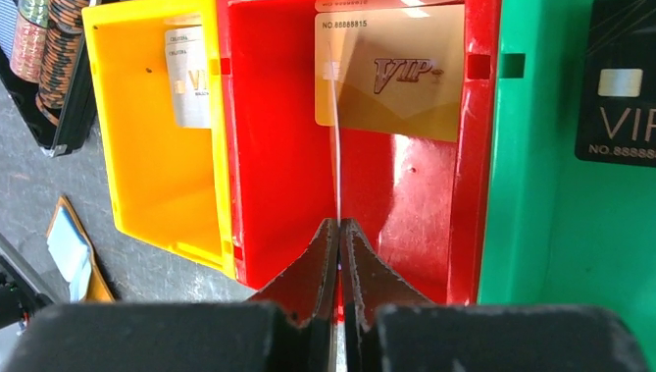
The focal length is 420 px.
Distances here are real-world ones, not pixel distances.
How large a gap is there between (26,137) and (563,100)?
0.634m

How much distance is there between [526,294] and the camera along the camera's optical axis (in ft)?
0.518

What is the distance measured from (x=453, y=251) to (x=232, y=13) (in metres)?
0.131

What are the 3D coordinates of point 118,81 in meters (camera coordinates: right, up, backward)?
(-0.129, 0.064, -0.264)

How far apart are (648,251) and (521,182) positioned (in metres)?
0.094

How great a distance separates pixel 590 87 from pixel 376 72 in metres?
0.087

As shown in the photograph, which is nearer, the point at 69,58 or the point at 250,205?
the point at 250,205

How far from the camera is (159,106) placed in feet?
0.946

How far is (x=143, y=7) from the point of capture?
21.5 cm

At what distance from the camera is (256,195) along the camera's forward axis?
0.208 meters

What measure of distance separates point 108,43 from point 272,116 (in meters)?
0.126

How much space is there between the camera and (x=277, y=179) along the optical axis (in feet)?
0.708

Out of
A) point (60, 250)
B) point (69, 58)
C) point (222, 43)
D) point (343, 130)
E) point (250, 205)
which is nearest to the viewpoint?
point (222, 43)

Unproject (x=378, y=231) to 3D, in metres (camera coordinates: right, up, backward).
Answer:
(0.030, -0.027, -0.250)

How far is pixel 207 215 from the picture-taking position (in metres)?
0.335

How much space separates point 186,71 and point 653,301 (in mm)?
277

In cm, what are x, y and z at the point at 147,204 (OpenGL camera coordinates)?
(-12.3, -1.3, -29.5)

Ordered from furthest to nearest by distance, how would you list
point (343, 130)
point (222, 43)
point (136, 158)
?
point (136, 158) > point (343, 130) > point (222, 43)

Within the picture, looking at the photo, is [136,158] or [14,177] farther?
[14,177]

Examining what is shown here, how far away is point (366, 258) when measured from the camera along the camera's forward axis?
103 millimetres

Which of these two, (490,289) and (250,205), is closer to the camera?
(490,289)

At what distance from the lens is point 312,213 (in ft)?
0.790

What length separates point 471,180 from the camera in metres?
0.133
